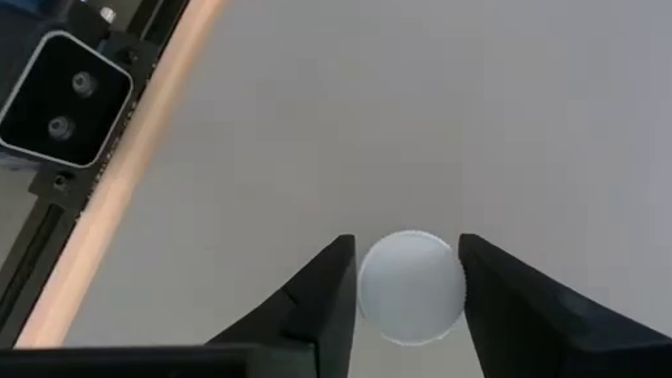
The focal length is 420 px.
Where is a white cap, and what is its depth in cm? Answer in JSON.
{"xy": [410, 279], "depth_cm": 10.0}
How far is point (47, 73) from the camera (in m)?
0.140
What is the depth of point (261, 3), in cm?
19.2
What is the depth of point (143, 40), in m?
0.185
